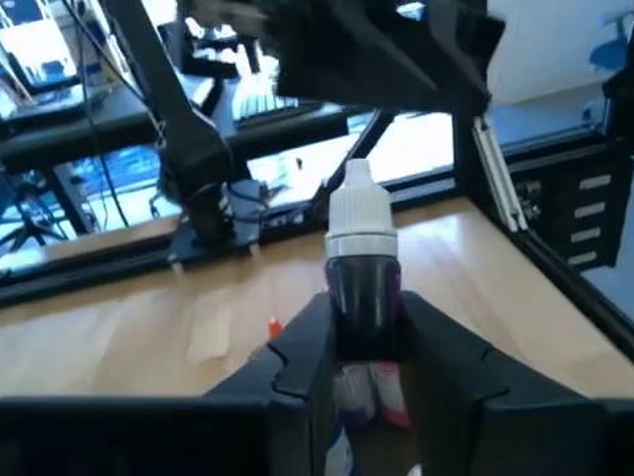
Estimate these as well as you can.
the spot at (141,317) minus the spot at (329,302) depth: 40 cm.
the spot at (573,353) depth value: 34 cm.
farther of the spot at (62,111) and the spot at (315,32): The spot at (62,111).
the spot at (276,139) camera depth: 81 cm.
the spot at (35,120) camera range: 84 cm.
